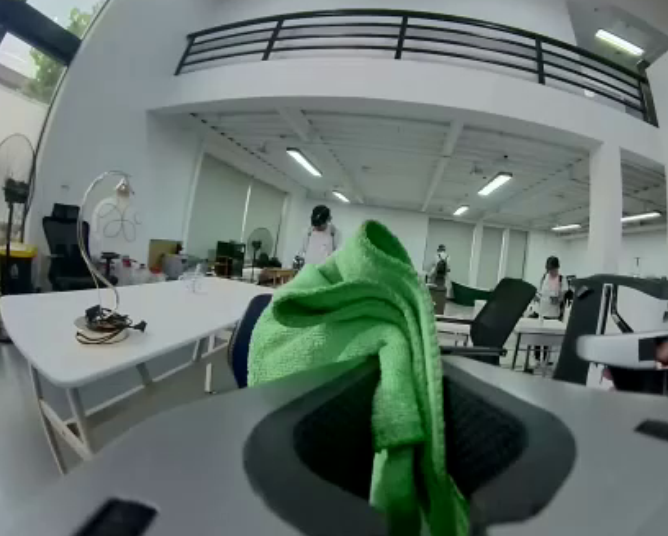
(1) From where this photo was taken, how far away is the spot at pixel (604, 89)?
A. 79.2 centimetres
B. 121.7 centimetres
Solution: B. 121.7 centimetres
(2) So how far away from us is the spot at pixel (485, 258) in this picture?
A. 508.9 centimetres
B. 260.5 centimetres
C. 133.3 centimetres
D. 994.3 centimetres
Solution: A. 508.9 centimetres
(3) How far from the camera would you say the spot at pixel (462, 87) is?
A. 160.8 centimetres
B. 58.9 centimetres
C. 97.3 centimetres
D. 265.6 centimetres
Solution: A. 160.8 centimetres
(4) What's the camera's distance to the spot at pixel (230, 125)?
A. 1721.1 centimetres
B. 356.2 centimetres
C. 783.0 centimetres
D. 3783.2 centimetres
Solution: B. 356.2 centimetres
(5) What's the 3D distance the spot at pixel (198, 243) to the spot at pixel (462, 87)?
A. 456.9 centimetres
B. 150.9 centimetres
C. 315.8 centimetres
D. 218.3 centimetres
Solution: A. 456.9 centimetres
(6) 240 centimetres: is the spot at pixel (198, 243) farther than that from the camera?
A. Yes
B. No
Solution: A. Yes
